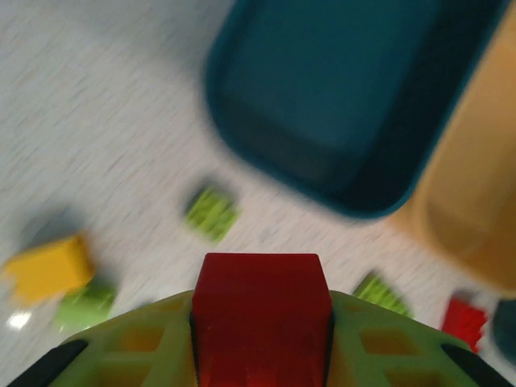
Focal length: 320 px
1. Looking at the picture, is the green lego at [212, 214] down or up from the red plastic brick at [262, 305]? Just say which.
Up.
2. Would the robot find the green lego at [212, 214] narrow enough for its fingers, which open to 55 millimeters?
Yes.
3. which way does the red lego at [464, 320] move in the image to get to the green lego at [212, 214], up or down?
Up.
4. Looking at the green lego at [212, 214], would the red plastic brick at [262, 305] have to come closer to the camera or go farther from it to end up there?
Farther.
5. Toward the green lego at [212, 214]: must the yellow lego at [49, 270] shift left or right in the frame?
Right.
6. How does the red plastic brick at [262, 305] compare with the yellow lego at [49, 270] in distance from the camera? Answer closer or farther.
Closer.
